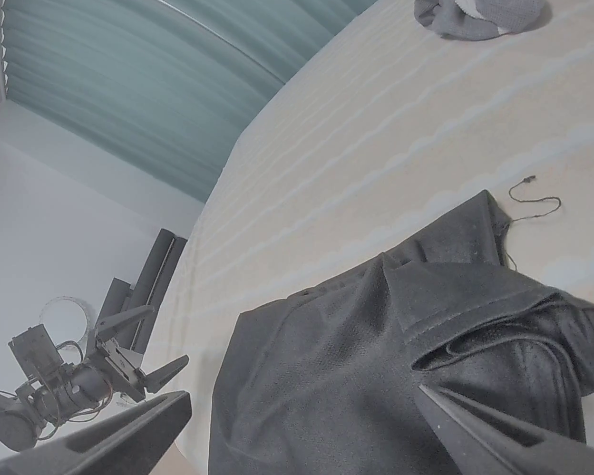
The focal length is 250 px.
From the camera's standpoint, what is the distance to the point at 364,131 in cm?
29.8

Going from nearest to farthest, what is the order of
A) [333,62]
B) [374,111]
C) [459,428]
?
1. [459,428]
2. [374,111]
3. [333,62]

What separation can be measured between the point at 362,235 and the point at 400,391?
0.444 ft

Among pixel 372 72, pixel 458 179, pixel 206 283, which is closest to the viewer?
pixel 458 179

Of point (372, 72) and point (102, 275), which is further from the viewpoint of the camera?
point (102, 275)

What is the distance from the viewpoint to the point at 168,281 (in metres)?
2.173

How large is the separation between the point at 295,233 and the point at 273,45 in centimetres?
147.8

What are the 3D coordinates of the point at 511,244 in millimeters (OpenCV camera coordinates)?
(120, 0, 112)

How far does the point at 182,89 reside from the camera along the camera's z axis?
154.8 cm

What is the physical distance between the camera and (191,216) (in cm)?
250.2

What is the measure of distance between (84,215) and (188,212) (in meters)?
1.106

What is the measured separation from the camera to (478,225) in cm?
11.8

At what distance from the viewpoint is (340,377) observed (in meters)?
0.133

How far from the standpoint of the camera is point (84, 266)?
6.361 ft

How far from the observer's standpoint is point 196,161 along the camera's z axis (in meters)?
2.125

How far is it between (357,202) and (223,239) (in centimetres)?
39.9

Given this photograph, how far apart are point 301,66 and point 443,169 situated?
1.530 meters

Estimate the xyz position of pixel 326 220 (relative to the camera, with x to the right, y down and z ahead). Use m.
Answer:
(0.032, -0.019, 0.270)

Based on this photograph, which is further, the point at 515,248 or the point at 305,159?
the point at 305,159

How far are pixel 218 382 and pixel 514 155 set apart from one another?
34.0cm

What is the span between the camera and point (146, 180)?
89.91 inches

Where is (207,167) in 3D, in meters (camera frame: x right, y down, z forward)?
(-0.815, -0.650, 2.175)

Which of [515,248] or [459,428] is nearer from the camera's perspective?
[459,428]
